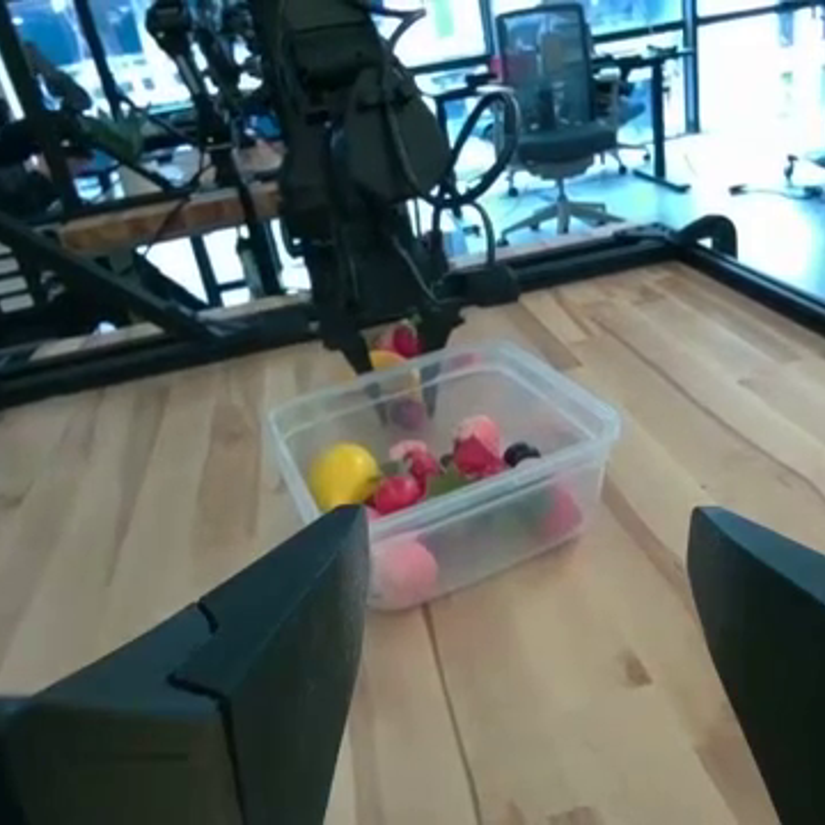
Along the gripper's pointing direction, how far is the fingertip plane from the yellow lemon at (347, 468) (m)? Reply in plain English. Approx. 0.297 metres.
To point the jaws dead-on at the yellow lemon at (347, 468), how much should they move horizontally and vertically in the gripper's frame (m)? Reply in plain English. The in-plane displacement from the gripper axis to the yellow lemon at (347, 468) amounts to 0.087 metres left and 0.125 metres down.
